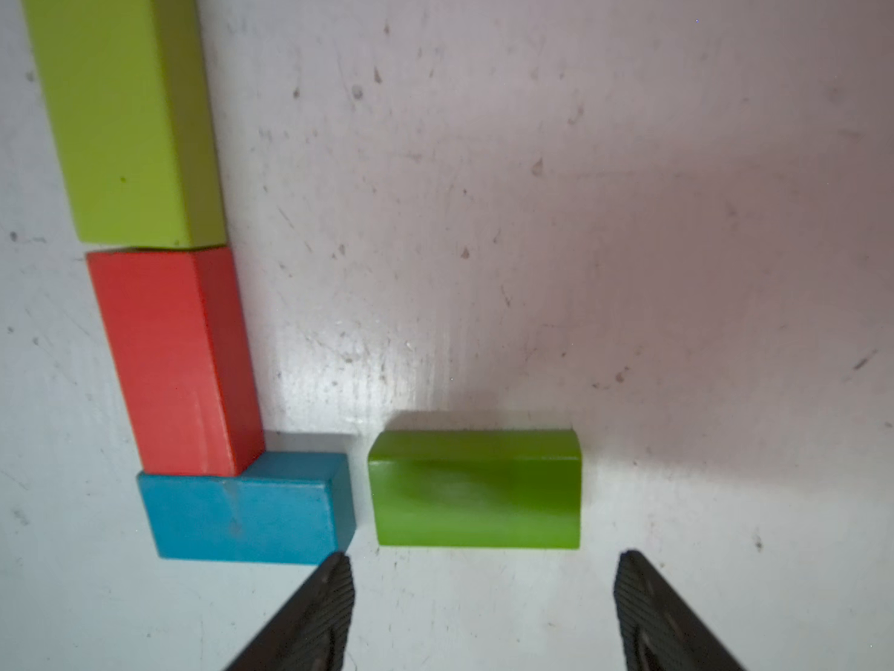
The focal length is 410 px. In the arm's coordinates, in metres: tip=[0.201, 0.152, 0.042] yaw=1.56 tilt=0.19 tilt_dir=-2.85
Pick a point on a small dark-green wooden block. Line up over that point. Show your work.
Small dark-green wooden block: at (474, 489)
Where the gripper would land: (498, 510)
Gap right in the picture ≈ -0.007 m
Gap up in the picture ≈ 0.006 m
Picture right, in the arm's axes = (cos(yaw), sin(yaw)) = (cos(1.56), sin(1.56)) = (0.011, 1.000)
Picture up, in the arm's axes = (-sin(yaw), cos(yaw)) = (-1.000, 0.011)
Move = gap right × picture right + gap up × picture up = -0.007 × (0.011, 1.000) + 0.006 × (-1.000, 0.011) = (-0.006, -0.007) m
New position = tip + move = (0.201, 0.152) + (-0.006, -0.007) = (0.195, 0.145) m
Length of the move = √((-0.006)² + (-0.007)²) = 0.009 m
Lined up already (within 0.02 m)? 0.009 < 0.02, so yes
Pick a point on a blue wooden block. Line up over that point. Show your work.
Blue wooden block: at (241, 515)
Where the gripper would land: (498, 510)
Gap right in the picture ≈ -0.078 m
Gap up in the picture ≈ -0.007 m
Picture right, in the arm's axes = (cos(yaw), sin(yaw)) = (cos(1.56), sin(1.56)) = (0.011, 1.000)
Picture up, in the arm's axes = (-sin(yaw), cos(yaw)) = (-1.000, 0.011)
Move = gap right × picture right + gap up × picture up = -0.078 × (0.011, 1.000) + (-0.007) × (-1.000, 0.011) = (0.006, -0.078) m
New position = tip + move = (0.201, 0.152) + (0.006, -0.078) = (0.207, 0.074) m
Length of the move = √(0.006² + (-0.078)²) = 0.078 m
Lined up already (within 0.02 m)? 0.078 ≥ 0.02, so no
